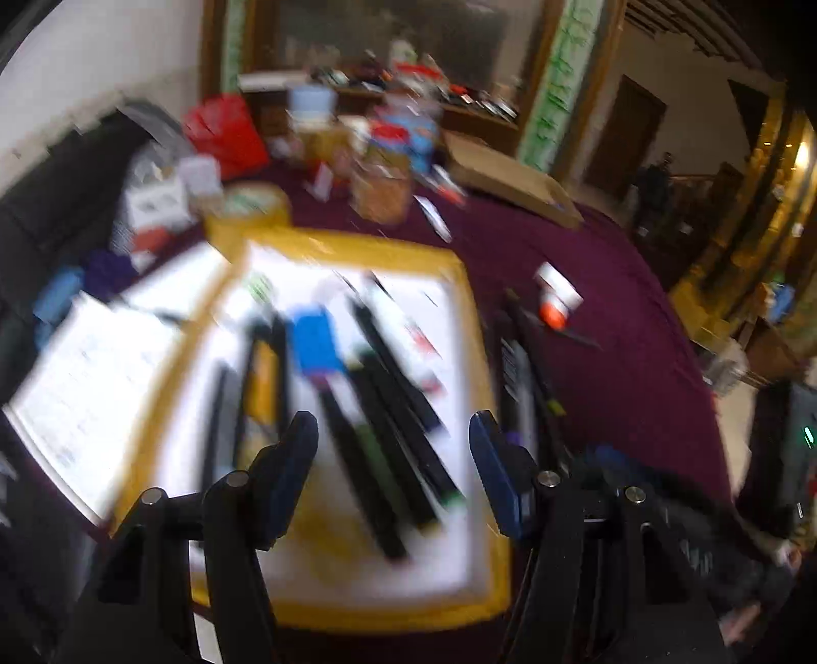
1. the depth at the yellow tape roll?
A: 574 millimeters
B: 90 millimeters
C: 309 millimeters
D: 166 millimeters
C
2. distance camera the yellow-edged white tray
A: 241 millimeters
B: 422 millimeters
A
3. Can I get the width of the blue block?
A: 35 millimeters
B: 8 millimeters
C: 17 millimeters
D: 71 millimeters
A
